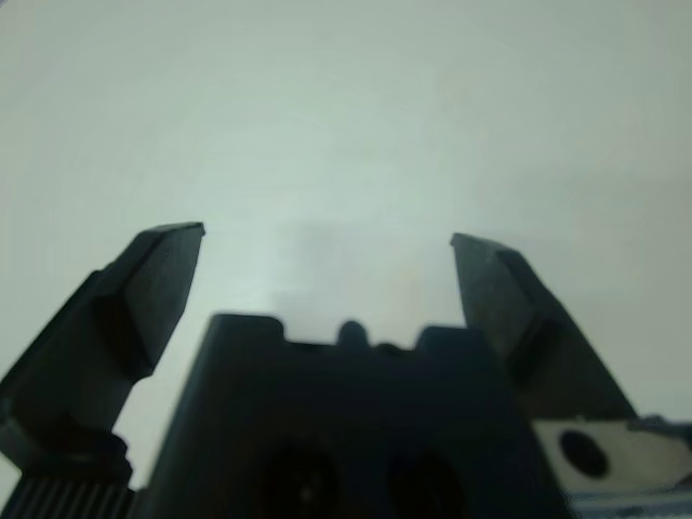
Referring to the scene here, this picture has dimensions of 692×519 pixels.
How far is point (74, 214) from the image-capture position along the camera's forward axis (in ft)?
0.628

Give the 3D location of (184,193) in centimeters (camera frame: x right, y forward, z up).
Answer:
(-8.2, 18.4, 3.9)

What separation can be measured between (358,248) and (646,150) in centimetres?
14.5

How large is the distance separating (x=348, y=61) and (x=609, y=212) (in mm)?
172

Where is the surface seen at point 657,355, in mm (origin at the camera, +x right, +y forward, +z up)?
(121, 112, -34)

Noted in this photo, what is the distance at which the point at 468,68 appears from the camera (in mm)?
190

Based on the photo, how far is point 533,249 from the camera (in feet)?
0.450

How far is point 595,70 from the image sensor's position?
17.4cm

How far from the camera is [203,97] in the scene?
21.9cm

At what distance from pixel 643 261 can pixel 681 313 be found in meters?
0.023

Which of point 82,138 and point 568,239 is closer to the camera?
point 568,239

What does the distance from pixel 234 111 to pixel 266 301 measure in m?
0.135

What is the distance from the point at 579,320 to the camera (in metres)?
0.122

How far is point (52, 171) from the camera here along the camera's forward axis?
0.213 meters

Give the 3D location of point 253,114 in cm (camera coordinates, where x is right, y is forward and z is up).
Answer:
(-4.7, 20.4, 9.4)

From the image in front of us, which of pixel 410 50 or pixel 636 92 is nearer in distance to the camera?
pixel 636 92

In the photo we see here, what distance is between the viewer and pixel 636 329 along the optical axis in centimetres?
11.7

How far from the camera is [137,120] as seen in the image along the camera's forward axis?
221 millimetres

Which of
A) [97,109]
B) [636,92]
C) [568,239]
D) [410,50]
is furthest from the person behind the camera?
[97,109]

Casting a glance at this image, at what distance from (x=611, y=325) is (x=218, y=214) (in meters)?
0.182

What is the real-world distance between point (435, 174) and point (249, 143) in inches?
4.33

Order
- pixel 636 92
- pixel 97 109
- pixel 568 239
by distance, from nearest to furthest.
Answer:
1. pixel 568 239
2. pixel 636 92
3. pixel 97 109
